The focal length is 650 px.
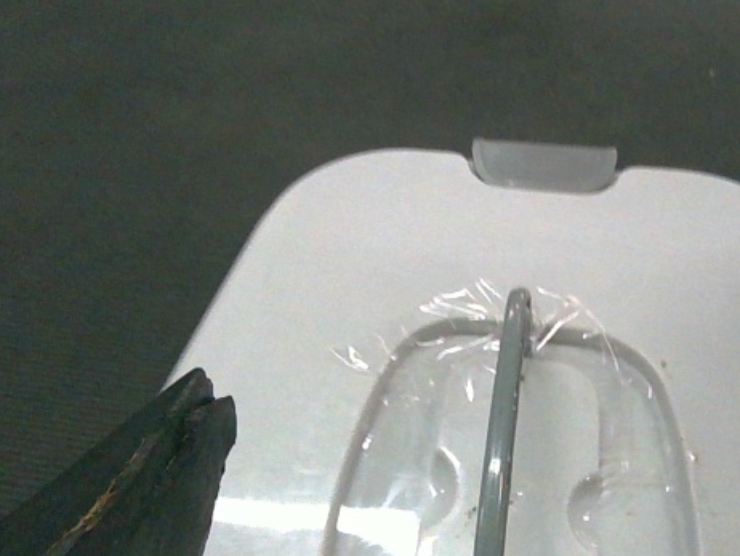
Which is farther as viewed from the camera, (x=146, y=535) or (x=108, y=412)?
(x=108, y=412)

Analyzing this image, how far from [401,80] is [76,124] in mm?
192

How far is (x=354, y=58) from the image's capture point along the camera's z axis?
0.419m

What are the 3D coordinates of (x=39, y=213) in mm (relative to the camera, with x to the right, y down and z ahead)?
(-159, -32, 329)

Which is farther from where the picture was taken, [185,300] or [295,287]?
[185,300]

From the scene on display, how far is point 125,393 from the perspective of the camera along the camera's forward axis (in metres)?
0.244

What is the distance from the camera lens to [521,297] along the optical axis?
0.677 feet

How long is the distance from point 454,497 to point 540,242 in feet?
0.279

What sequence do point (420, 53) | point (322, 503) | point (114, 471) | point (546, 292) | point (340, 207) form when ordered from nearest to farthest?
point (114, 471) < point (322, 503) < point (546, 292) < point (340, 207) < point (420, 53)

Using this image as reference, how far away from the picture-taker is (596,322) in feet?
0.633

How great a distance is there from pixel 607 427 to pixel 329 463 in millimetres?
78

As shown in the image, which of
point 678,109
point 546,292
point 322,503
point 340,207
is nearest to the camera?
point 322,503

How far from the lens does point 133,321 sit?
26.7 cm

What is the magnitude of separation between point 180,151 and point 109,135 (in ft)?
0.165

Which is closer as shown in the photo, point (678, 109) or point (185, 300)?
point (185, 300)

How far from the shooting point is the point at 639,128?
0.336 m

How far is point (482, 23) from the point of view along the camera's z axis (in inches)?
17.38

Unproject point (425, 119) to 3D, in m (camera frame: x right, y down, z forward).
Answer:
(0.031, -0.090, 0.362)

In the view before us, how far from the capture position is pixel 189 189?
1.083 ft

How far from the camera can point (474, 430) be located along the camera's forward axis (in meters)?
0.192

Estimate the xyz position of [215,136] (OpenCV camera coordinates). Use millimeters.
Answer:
(-85, -78, 365)

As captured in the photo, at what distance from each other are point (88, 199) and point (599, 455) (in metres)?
0.272
